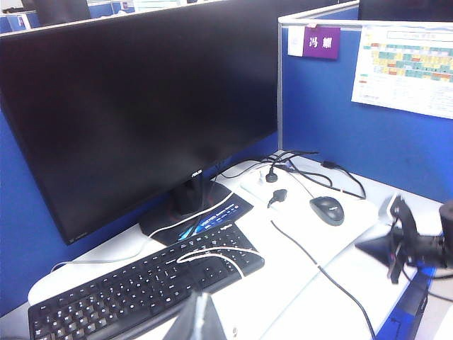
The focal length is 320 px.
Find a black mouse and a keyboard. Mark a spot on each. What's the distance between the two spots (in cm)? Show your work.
Black mouse: pixel (328, 208), depth ≈ 78.5 cm
Keyboard: pixel (129, 300), depth ≈ 60.5 cm
Offset across the image ≈ 45.1 cm
Depth offset = 78.5 - 60.5 = 18.0 cm
Total distance = √(offset across the image² + depth offset²) = √(45.1² + 18.0²) = 48.6 cm
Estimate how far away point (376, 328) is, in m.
0.599
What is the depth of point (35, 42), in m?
0.445
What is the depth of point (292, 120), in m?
1.126
